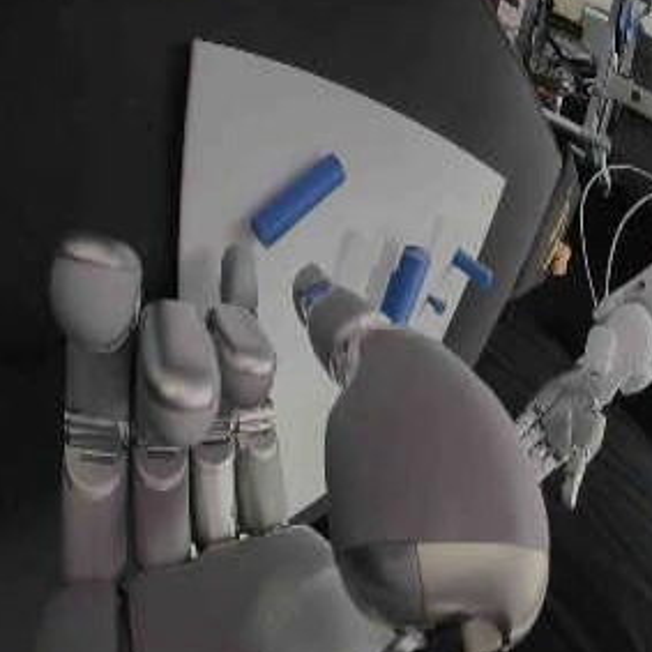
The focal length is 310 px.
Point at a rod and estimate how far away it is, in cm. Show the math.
Pixel: (296, 199)
Edge pixels: (255, 235), (340, 160)
Span in pixels = √((340 - 255)² + (235 - 160)²) = 113 px
Physical span ≈ 5.4 cm
Distance from the camera = focal length × physical span / span in pixels = 310 × 5.4 / 113 = 14.8 cm
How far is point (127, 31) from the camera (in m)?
0.080
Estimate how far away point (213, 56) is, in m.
0.097
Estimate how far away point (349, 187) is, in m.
0.171
